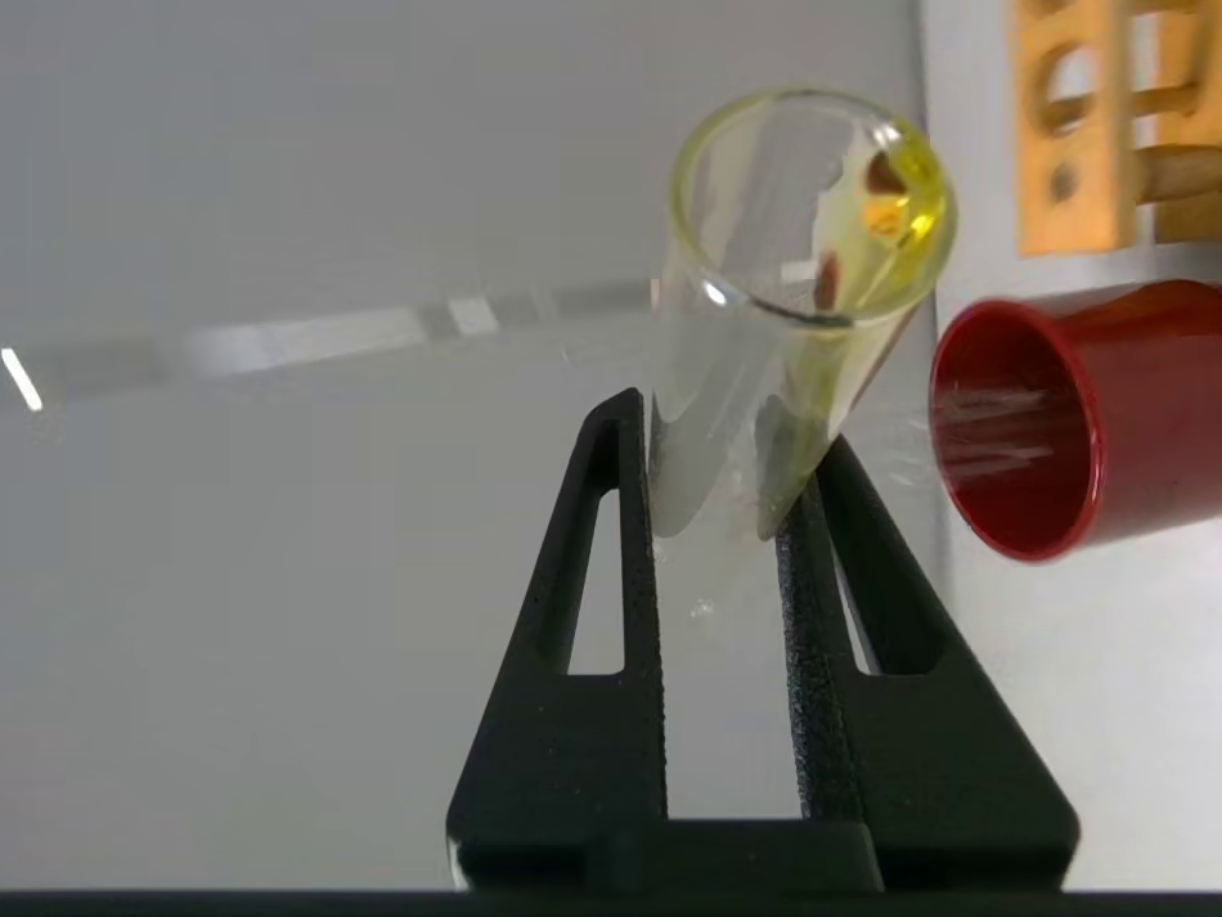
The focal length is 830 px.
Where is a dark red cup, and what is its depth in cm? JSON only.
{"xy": [1136, 404], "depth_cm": 21.8}
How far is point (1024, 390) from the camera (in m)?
0.283
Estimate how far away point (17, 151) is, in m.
0.343
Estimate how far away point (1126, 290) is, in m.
0.248
